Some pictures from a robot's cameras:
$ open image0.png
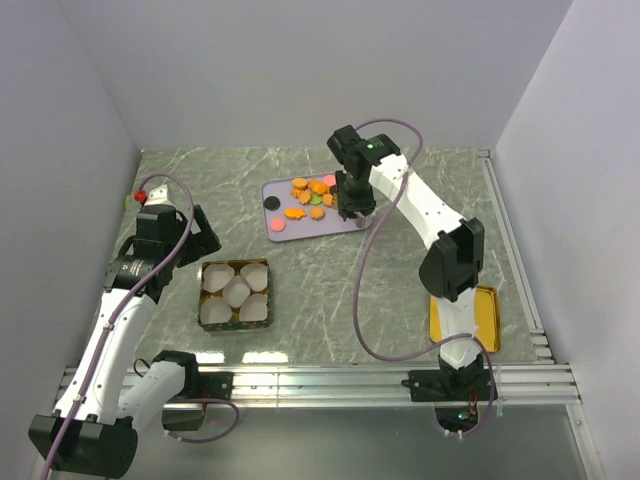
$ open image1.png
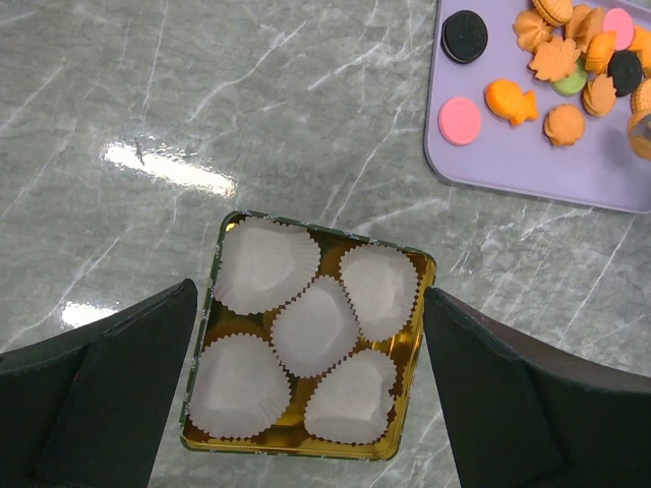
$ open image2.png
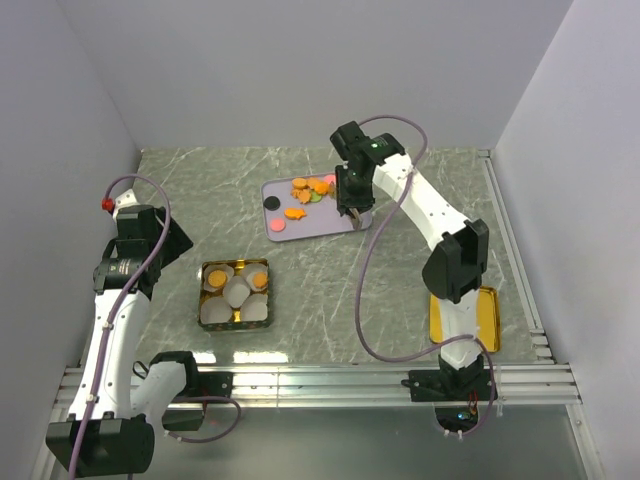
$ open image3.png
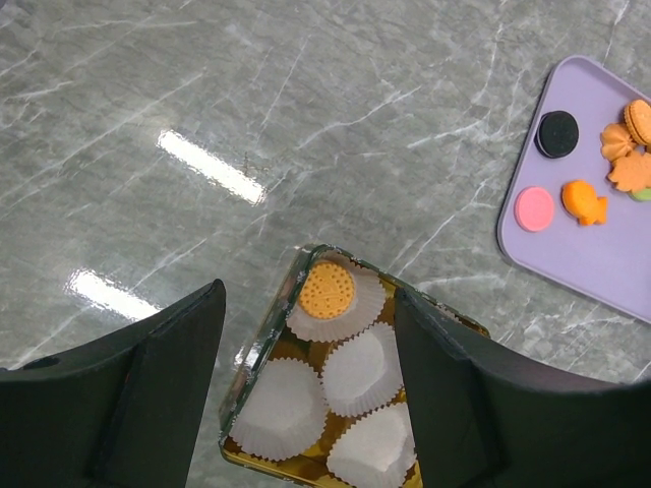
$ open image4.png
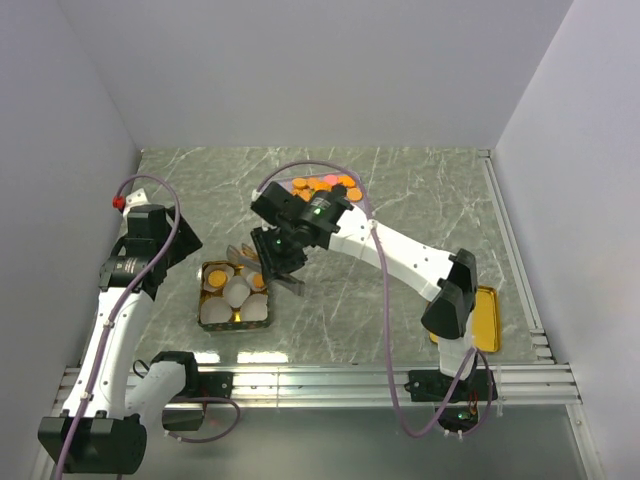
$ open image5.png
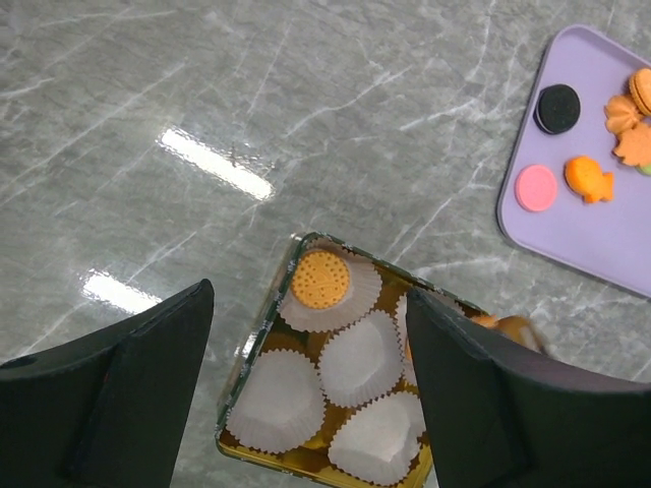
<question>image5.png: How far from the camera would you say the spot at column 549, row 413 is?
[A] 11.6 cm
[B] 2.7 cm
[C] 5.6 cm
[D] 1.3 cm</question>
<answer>[C] 5.6 cm</answer>
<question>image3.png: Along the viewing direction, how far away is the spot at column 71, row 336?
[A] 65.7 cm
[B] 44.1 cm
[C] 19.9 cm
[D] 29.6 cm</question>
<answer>[D] 29.6 cm</answer>
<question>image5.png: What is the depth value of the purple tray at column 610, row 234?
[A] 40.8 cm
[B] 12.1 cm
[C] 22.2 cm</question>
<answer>[A] 40.8 cm</answer>
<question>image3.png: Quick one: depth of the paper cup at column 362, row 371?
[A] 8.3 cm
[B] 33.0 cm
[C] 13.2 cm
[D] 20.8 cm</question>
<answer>[B] 33.0 cm</answer>
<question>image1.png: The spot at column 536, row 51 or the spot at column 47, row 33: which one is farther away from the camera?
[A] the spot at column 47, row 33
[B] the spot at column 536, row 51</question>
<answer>[B] the spot at column 536, row 51</answer>
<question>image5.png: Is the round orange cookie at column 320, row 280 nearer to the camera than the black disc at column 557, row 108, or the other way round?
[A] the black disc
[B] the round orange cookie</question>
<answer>[B] the round orange cookie</answer>
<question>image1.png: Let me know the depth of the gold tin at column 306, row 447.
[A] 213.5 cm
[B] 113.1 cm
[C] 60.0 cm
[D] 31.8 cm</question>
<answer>[D] 31.8 cm</answer>
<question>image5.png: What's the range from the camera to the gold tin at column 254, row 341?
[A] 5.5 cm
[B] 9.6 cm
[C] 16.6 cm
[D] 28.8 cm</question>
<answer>[D] 28.8 cm</answer>
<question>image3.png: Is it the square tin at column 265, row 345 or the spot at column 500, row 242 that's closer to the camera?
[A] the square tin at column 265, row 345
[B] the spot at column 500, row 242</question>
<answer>[A] the square tin at column 265, row 345</answer>
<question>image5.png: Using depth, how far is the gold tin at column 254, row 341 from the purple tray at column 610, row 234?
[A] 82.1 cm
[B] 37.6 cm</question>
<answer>[B] 37.6 cm</answer>
